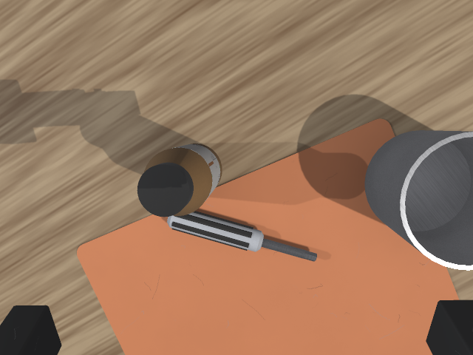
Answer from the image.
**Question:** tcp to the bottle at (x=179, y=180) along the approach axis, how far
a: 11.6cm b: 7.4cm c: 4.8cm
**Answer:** a: 11.6cm

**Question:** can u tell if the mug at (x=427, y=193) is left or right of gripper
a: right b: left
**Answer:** a: right

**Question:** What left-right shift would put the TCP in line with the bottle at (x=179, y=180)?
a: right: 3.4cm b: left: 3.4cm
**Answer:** b: left: 3.4cm

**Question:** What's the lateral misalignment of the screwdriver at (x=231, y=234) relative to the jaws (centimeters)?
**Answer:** left: 0.6cm

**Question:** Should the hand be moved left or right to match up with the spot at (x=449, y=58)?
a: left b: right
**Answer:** b: right

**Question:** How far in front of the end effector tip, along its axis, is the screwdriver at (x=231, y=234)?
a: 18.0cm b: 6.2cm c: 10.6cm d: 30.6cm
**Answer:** a: 18.0cm

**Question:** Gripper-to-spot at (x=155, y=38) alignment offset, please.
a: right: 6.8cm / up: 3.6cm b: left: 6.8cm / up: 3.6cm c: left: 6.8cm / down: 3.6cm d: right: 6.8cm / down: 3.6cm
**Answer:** b: left: 6.8cm / up: 3.6cm

